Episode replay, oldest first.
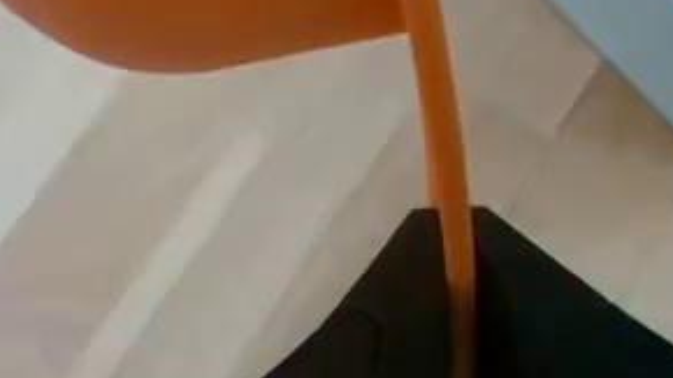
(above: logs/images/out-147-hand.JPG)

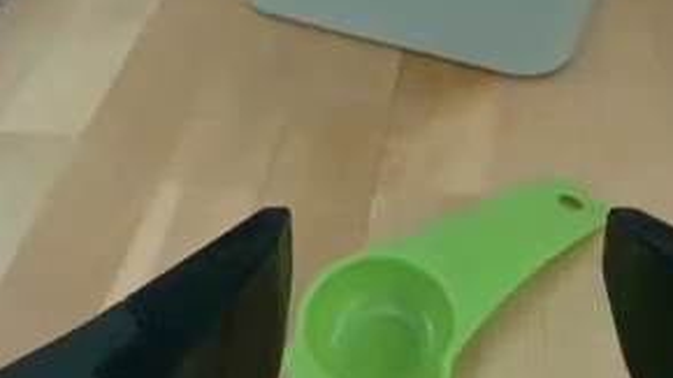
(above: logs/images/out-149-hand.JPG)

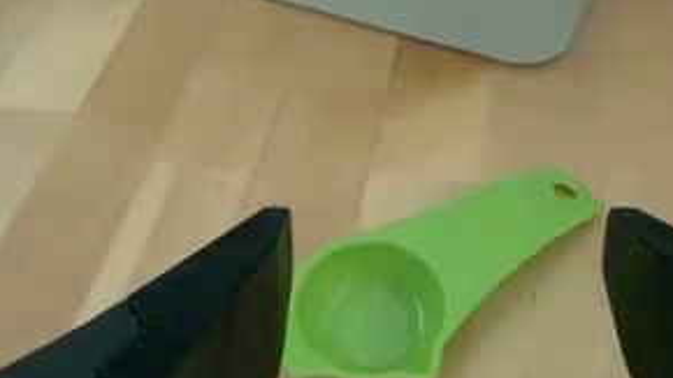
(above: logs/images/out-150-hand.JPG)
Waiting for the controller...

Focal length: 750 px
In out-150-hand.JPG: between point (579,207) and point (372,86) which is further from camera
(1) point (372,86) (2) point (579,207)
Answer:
1
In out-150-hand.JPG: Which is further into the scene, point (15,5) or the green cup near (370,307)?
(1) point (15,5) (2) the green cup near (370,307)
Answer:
1
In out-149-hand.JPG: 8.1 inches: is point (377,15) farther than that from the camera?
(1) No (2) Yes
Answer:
2
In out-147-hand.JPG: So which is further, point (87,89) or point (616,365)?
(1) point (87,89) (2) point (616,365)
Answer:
1
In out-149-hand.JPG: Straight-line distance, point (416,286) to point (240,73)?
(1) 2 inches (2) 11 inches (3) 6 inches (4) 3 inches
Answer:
3
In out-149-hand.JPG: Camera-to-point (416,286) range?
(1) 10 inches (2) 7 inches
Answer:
1
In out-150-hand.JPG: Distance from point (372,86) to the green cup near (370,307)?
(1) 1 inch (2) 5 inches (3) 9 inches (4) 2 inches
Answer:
2
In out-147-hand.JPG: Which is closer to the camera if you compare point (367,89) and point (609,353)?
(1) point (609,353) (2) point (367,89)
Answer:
1
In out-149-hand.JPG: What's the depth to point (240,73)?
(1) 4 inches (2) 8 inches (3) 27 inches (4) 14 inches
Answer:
4
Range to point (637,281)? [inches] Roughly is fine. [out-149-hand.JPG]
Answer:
4 inches
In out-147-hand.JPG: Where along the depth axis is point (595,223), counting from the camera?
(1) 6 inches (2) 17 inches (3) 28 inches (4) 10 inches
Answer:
4
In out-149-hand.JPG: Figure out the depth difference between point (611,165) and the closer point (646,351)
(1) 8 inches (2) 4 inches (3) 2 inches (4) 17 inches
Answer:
1
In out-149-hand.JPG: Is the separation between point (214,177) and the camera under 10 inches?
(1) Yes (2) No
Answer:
2
